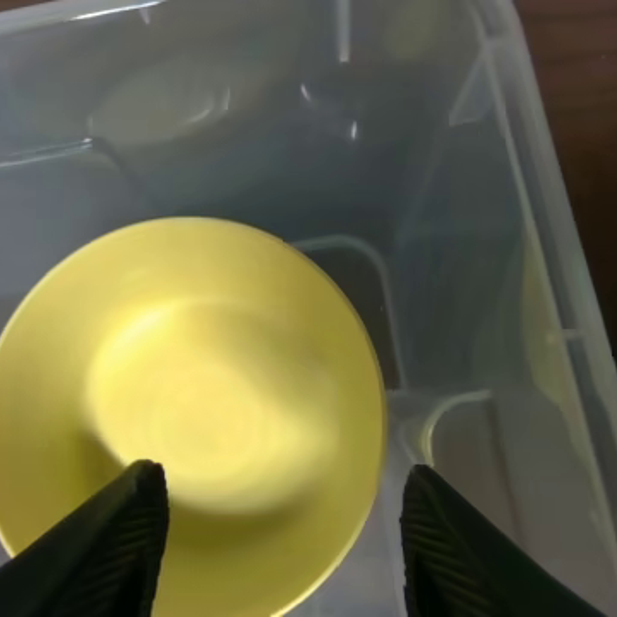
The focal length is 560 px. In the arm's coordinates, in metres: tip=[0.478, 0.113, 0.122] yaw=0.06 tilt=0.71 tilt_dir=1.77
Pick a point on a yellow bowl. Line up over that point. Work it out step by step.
Yellow bowl: at (139, 345)
Going straight down, the gripper lands at: (306, 491)
Error right in the picture ~ -0.053 m
Error up in the picture ~ 0.044 m
Picture right, in the arm's axes = (cos(yaw), sin(yaw)) = (cos(0.06), sin(0.06)) = (0.998, 0.060)
Picture up, in the arm's axes = (-sin(yaw), cos(yaw)) = (-0.060, 0.998)
Move = error right * picture right + error up * picture up = -0.053 * (0.998, 0.060) + 0.044 * (-0.060, 0.998) = (-0.056, 0.041) m
Target = tip + move = (0.478, 0.113) + (-0.056, 0.041) = (0.422, 0.154) m
Distance to move = sqrt((-0.056)**2 + 0.041**2) = 0.069 m
Already lined up (within 0.02 m)? 0.069 >= 0.02, so no
